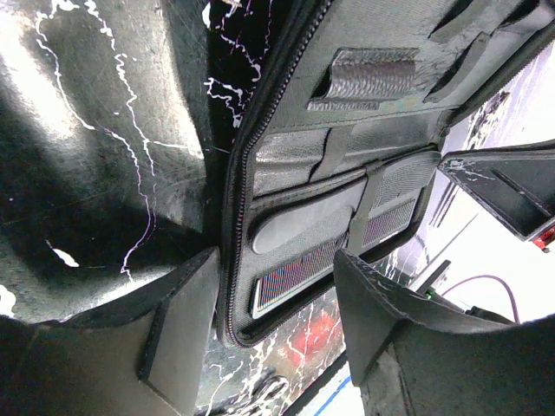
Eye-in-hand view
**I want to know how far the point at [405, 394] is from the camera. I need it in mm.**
I'd say 68 millimetres.

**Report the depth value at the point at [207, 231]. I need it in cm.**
It's 14 centimetres away.

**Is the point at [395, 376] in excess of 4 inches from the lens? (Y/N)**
N.

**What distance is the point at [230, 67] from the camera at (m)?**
It's 0.11 metres away.

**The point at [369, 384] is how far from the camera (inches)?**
The depth is 4 inches.

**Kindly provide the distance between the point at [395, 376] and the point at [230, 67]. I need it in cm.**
10 centimetres

